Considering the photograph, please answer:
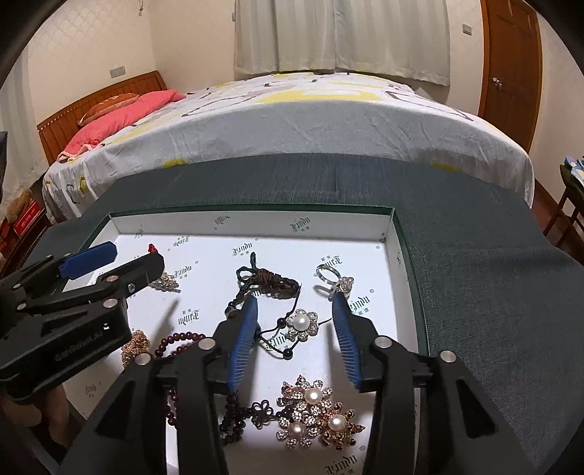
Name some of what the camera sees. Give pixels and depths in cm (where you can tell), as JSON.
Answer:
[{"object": "dark knotted cord necklace", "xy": [270, 280]}, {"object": "pearl flower brooch", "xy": [302, 324], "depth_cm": 14.1}, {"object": "silver ring", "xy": [330, 280]}]

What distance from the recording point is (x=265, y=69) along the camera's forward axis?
4.327ft

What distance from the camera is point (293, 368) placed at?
0.12 meters

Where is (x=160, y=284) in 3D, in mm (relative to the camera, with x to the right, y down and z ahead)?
(-121, 35, 172)

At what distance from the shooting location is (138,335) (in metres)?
0.13

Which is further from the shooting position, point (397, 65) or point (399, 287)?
point (397, 65)

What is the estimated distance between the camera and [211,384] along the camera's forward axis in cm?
6.1

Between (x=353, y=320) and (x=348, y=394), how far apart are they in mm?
54

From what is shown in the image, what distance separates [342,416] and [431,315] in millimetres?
96

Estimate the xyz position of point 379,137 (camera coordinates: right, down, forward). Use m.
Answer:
(0.146, -0.186, 0.337)

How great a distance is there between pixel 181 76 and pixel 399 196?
2.22 metres

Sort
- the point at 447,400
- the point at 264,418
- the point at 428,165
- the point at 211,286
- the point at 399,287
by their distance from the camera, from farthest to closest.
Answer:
the point at 428,165 → the point at 211,286 → the point at 399,287 → the point at 264,418 → the point at 447,400

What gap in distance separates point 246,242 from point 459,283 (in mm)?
191

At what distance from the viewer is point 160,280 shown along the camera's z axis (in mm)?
173

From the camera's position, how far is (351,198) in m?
0.26

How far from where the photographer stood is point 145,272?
10.9 cm

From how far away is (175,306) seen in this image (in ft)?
0.52

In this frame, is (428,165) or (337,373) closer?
(337,373)
